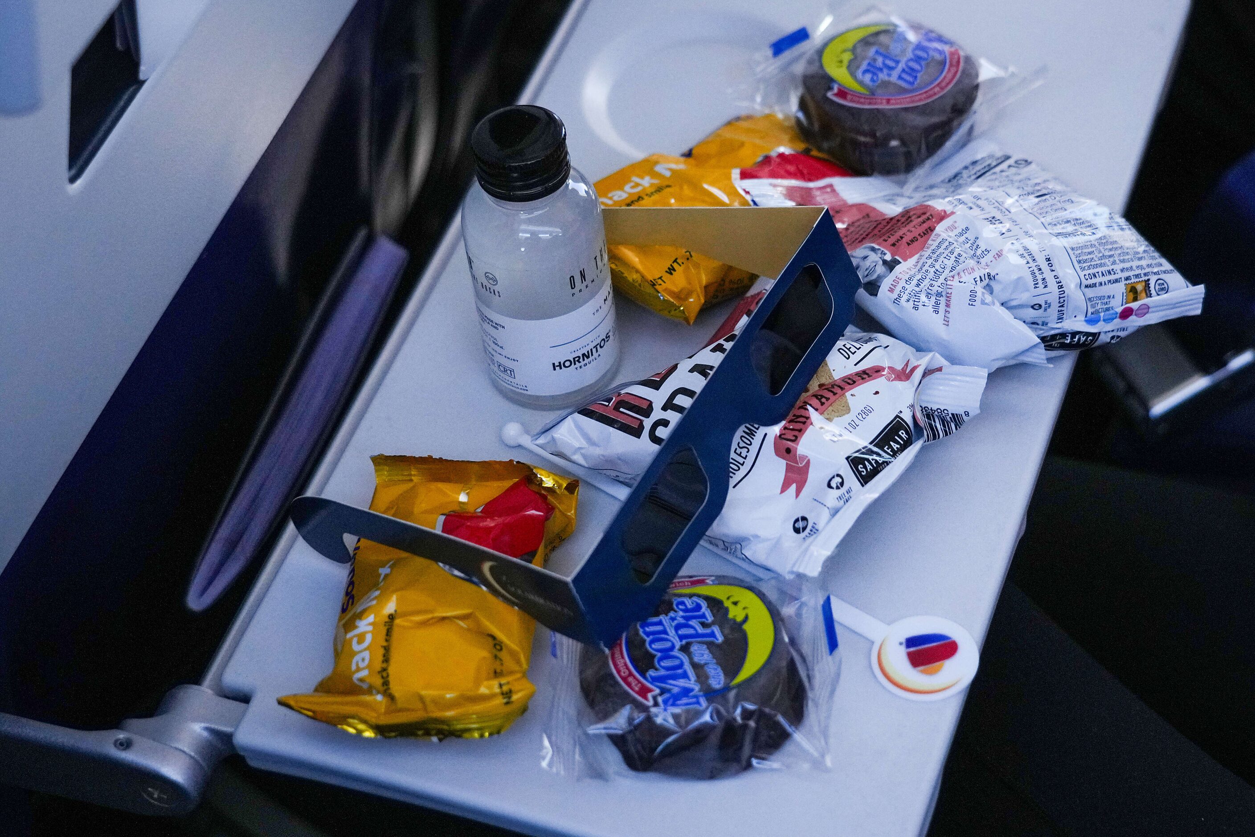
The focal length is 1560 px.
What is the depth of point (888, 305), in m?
0.52
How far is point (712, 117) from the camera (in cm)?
62.8
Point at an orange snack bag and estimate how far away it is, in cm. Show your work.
Pixel: (435, 611)
Endpoints: (379, 734), (510, 461)
Span in the image = sqrt((510 - 379)^2 + (734 - 461)^2) = 303 px
Real span: about 8.9 cm
Depth = focal length * real span / span in the image = 1560 * 8.9 / 303 = 45.8 cm
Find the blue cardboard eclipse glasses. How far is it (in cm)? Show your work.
Pixel: (685, 448)
Endpoints: (495, 594), (841, 248)
Span in the image = sqrt((841 - 495)^2 + (594 - 248)^2) = 489 px
Real span: about 14.9 cm
Depth = focal length * real span / span in the image = 1560 * 14.9 / 489 = 47.5 cm
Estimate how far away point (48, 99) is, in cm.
43.3
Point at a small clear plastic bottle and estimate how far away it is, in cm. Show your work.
Pixel: (537, 264)
Endpoints: (512, 108), (562, 407)
Span in the image = sqrt((562 - 512)^2 + (407 - 108)^2) = 303 px
Real span: about 9.6 cm
Depth = focal length * real span / span in the image = 1560 * 9.6 / 303 = 49.4 cm
